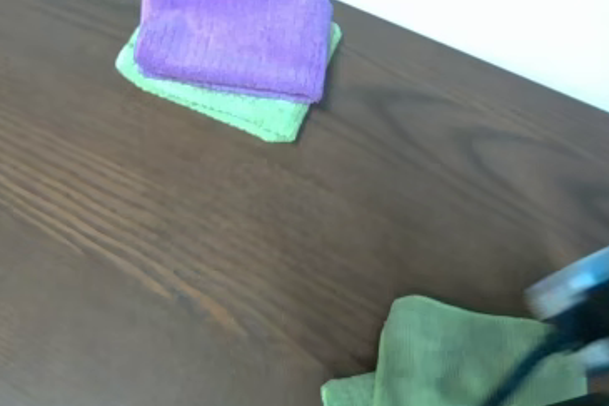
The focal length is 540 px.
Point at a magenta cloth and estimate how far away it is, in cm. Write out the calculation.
Position in the image: (236, 22)
Opposite edges: (141, 16), (325, 39)
Span in pixels = sqrt((325 - 141)**2 + (39 - 16)**2) = 185 px
Physical span ~ 15.0 cm
Distance = focal length * physical span / span in pixels = 540 * 15.0 / 185 = 43.8 cm
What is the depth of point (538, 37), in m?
0.516
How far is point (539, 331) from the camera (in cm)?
38.6
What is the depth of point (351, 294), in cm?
40.8
